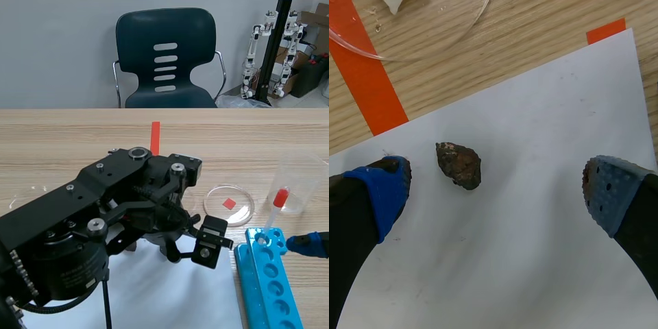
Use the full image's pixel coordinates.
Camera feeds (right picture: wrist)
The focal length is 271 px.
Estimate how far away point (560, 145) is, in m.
0.146
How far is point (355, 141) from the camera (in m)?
0.140
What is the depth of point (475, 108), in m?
0.138
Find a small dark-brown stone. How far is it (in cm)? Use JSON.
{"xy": [459, 165], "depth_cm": 12.5}
